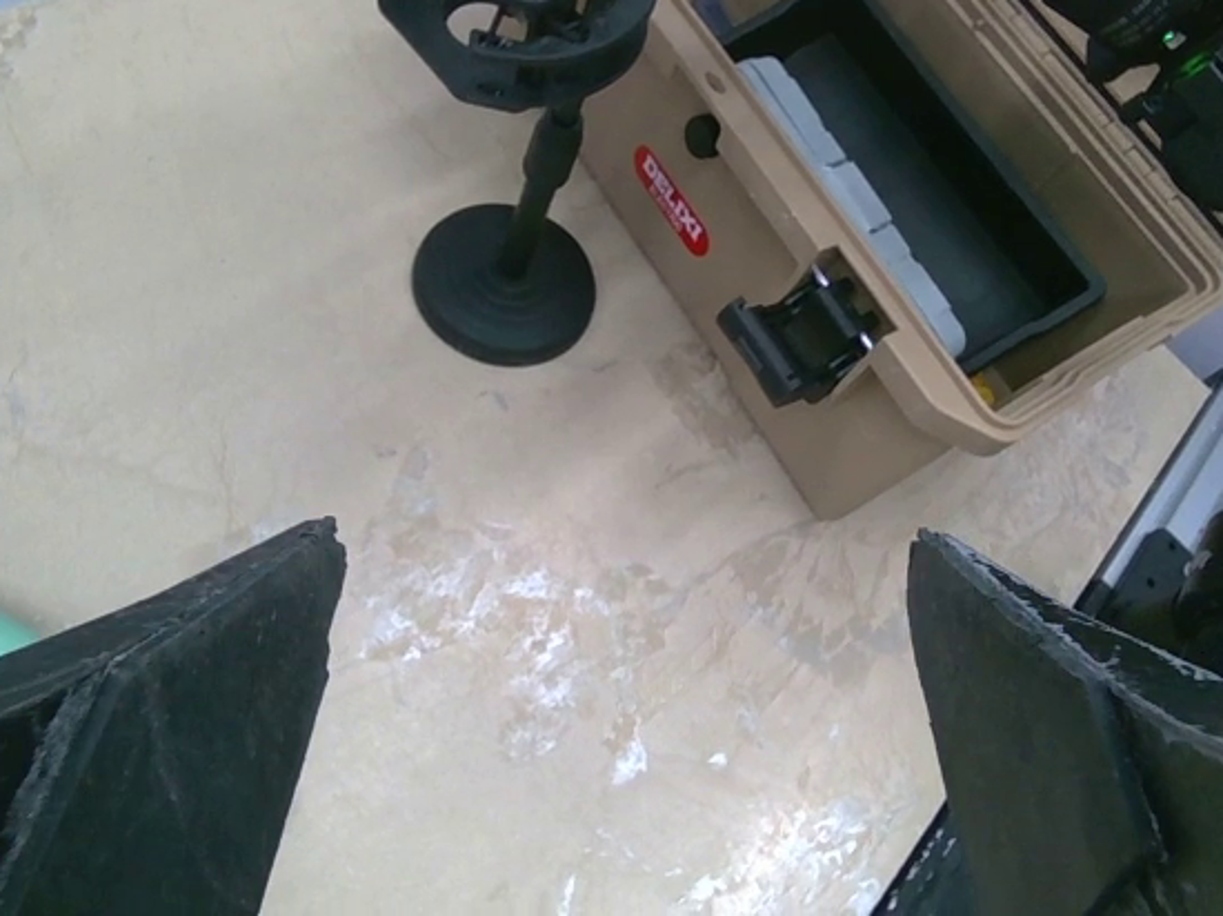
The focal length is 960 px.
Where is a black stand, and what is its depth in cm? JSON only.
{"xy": [501, 265], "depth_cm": 56.2}
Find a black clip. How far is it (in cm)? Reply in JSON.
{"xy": [803, 339], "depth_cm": 46.8}
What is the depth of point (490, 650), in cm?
47.9
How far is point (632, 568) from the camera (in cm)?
52.6
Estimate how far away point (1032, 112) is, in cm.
58.3
